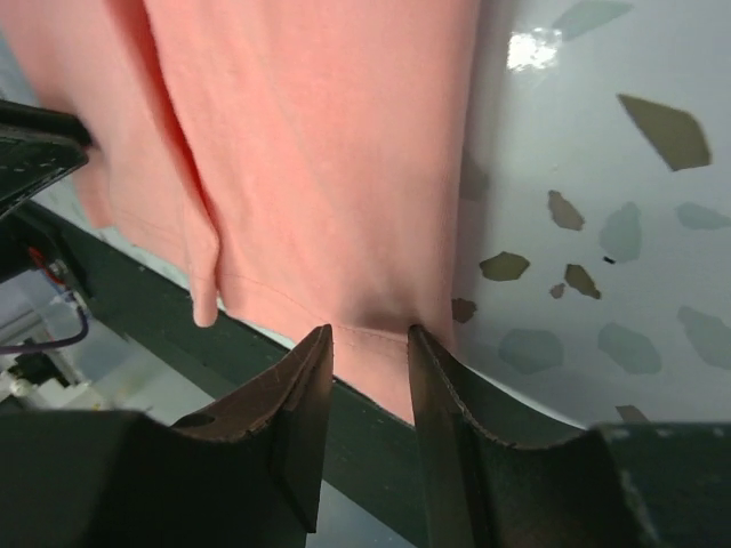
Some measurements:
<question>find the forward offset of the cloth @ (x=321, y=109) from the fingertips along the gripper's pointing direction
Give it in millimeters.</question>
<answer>25 mm</answer>
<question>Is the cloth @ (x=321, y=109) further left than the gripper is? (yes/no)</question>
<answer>yes</answer>
